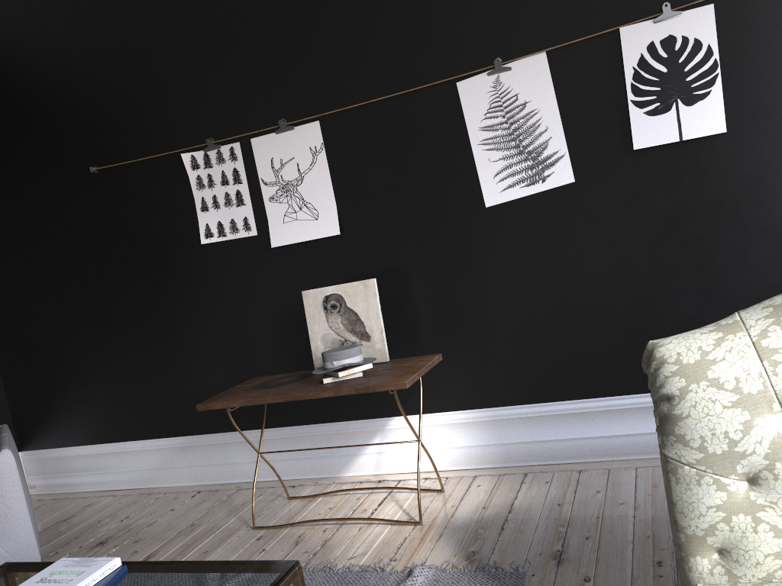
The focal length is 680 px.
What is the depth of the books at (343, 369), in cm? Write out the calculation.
Endpoints: (312, 374), (373, 365)
Actual size ≈ 30.4 cm
Size in pixels = √((373 - 312)² + (374 - 365)²) = 62 px
Depth = focal length × actual size / size in pixels = 680 × 30.4 / 62 = 333.4 cm
